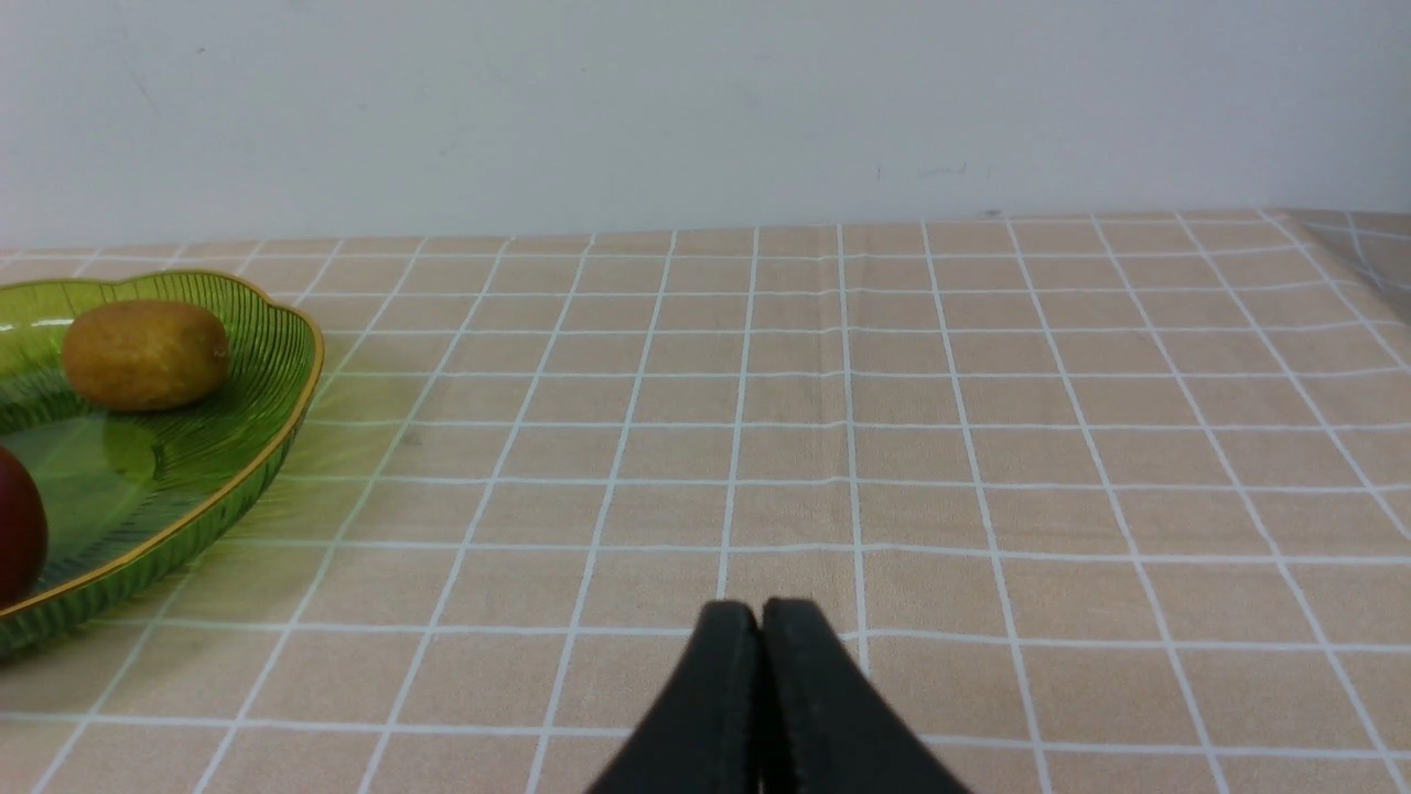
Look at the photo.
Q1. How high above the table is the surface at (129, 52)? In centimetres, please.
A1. 10.7

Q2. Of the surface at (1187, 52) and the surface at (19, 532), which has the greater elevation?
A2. surface at (1187, 52)

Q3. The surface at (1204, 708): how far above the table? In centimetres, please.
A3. 0.0

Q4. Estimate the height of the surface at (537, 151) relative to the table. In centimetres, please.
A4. 4.7

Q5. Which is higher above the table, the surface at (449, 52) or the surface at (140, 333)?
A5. surface at (449, 52)

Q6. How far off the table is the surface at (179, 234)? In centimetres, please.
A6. 0.0

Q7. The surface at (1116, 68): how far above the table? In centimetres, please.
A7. 8.3

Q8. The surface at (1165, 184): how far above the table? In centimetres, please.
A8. 1.7

